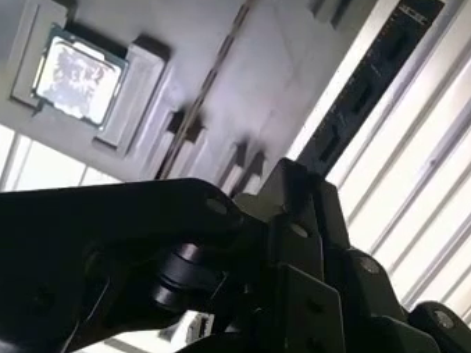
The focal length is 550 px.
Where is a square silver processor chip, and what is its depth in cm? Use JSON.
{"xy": [79, 77], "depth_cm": 25.2}
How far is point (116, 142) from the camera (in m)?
0.270
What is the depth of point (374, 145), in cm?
28.7
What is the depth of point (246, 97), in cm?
26.7
